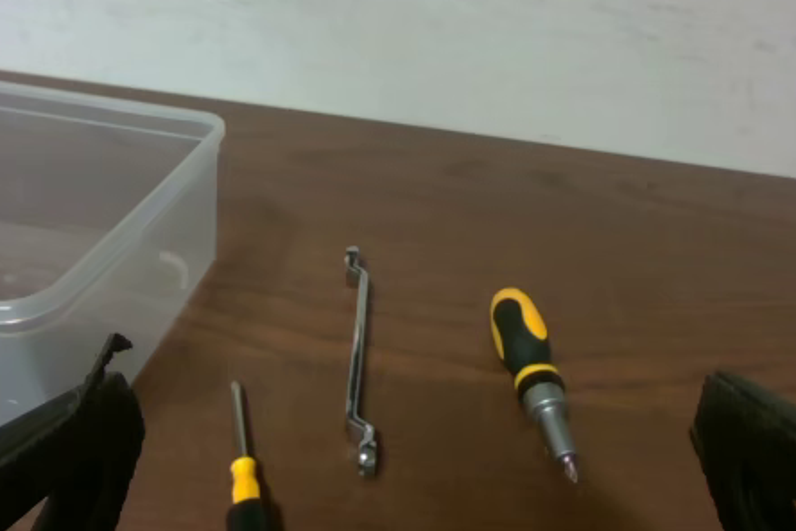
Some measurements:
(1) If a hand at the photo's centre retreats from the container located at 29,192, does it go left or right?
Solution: right
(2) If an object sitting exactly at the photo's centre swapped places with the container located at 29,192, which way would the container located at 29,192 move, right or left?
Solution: right
